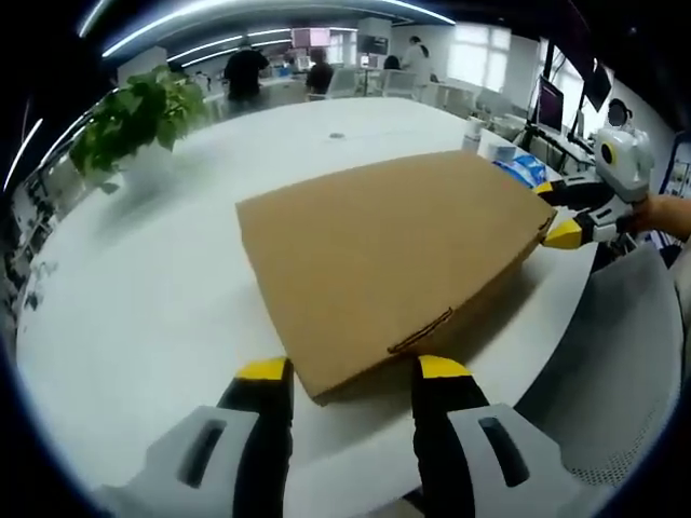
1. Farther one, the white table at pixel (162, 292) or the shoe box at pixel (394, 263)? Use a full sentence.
In this photo, of the white table at pixel (162, 292) and the shoe box at pixel (394, 263), the more distant one is the white table.
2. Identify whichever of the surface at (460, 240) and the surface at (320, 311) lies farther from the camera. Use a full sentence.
Given the surface at (460, 240) and the surface at (320, 311), the farther one from the lens is the surface at (460, 240).
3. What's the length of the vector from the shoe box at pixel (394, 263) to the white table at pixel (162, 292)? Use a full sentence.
The direct distance between the shoe box at pixel (394, 263) and the white table at pixel (162, 292) works out to 0.271 m.
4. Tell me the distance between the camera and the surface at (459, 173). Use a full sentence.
The camera sees the surface at (459, 173) at a depth of 0.201 m.
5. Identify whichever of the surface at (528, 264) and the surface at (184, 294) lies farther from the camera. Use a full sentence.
For the surface at (528, 264) versus the surface at (184, 294), the deeper object is the surface at (528, 264).
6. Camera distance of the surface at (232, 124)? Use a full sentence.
The distance from the camera to the surface at (232, 124) is 0.690 m.
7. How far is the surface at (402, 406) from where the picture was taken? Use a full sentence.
The z-distance from the camera to the surface at (402, 406) is 0.148 m.
